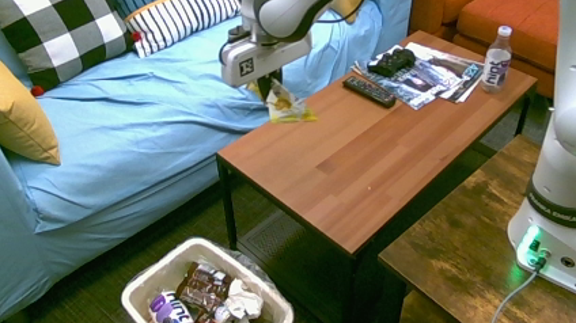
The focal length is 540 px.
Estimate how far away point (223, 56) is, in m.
0.970
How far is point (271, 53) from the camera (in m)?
1.030
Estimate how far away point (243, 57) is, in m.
0.985
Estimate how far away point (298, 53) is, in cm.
108.3
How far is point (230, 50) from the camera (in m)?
0.974
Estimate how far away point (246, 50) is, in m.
0.983
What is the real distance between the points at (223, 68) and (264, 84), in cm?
10.3
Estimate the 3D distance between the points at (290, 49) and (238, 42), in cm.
12.0
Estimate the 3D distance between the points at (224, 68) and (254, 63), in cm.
5.7
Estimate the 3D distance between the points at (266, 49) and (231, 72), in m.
0.086
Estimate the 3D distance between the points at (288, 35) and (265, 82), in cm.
22.5
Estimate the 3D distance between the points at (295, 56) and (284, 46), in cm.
3.9
